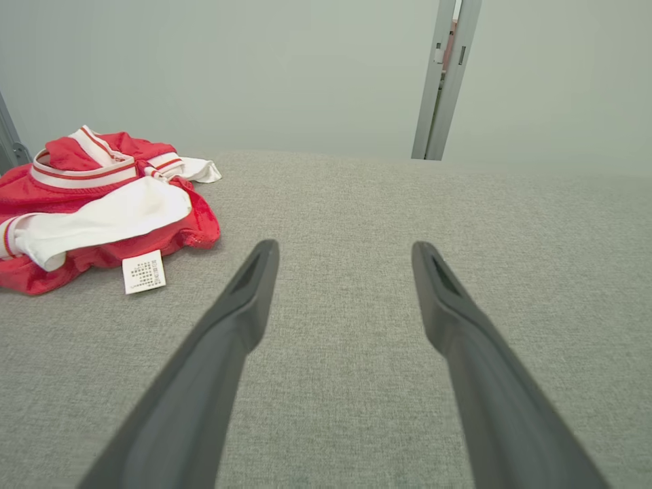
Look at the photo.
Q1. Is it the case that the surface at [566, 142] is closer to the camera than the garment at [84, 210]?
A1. No

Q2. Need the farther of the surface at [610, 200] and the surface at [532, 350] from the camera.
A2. surface at [610, 200]

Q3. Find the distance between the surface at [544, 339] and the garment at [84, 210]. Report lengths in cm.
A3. 35.4

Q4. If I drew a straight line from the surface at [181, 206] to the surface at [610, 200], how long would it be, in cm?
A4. 48.5

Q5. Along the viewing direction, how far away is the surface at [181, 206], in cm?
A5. 26.5

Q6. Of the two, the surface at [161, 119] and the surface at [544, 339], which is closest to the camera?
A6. surface at [544, 339]

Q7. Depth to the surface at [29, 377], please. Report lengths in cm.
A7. 19.5

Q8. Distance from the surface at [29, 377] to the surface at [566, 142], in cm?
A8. 98.9

